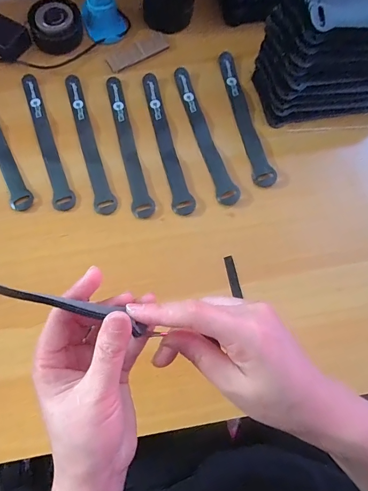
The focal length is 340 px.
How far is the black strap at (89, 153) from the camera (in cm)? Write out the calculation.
Endpoints: (75, 75), (108, 215)
True span ~ 18.0 cm
Span in the image = sqrt((108 - 75)**2 + (215 - 75)**2) = 144 px
Depth = focal length * true span / span in the image = 340 * 18.0 / 144 = 42.5 cm
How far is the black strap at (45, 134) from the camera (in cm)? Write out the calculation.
Endpoints: (32, 75), (66, 211)
True span ~ 17.5 cm
Span in the image = sqrt((66 - 32)**2 + (211 - 75)**2) = 140 px
Depth = focal length * true span / span in the image = 340 * 17.5 / 140 = 42.5 cm
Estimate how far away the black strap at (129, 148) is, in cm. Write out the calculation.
Endpoints: (110, 77), (146, 218)
True span ~ 18.0 cm
Span in the image = sqrt((146 - 110)**2 + (218 - 77)**2) = 146 px
Depth = focal length * true span / span in the image = 340 * 18.0 / 146 = 41.9 cm
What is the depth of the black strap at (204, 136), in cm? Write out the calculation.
Endpoints: (174, 71), (232, 205)
True span ~ 18.0 cm
Span in the image = sqrt((232 - 174)**2 + (205 - 71)**2) = 146 px
Depth = focal length * true span / span in the image = 340 * 18.0 / 146 = 41.9 cm
